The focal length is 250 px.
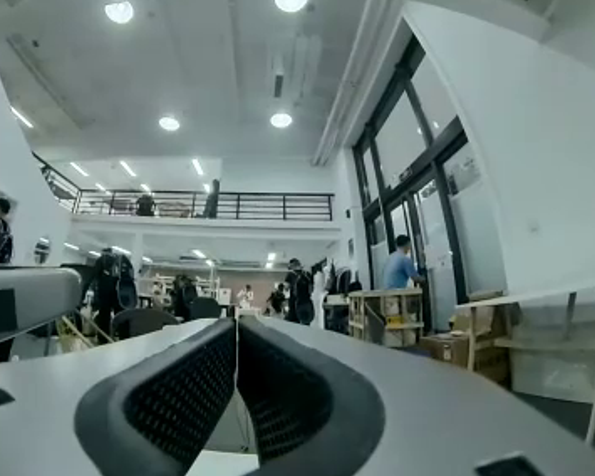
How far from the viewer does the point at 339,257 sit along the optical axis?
614.9 centimetres

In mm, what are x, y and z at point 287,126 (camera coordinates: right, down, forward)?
(-180, -2741, 5904)

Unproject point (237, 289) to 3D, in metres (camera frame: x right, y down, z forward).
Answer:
(-1.561, 1.391, 6.648)

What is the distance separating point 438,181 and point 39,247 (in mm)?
6621

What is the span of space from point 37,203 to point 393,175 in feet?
21.52

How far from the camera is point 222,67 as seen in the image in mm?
4199

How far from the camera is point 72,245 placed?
5.21 metres

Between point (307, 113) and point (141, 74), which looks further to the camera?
point (307, 113)

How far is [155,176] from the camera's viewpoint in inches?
233.99

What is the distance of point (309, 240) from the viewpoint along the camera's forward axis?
6.19 m

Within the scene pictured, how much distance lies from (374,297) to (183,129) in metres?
5.91

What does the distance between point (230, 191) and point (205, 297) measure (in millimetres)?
3604

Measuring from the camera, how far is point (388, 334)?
86.31 inches

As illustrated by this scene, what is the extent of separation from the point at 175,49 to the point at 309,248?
5.57m

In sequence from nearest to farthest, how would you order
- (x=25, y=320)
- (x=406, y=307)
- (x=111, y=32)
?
(x=25, y=320) < (x=406, y=307) < (x=111, y=32)

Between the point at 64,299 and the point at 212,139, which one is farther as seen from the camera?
the point at 212,139

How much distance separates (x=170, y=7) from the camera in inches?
109.04

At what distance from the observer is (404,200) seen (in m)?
4.20

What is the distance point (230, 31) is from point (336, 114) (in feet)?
8.90

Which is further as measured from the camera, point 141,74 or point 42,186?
point 141,74

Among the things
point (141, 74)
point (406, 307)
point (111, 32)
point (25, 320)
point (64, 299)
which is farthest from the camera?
point (141, 74)

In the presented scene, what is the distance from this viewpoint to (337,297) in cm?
482.9

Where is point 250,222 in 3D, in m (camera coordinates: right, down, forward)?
(-1.101, -0.364, 5.943)
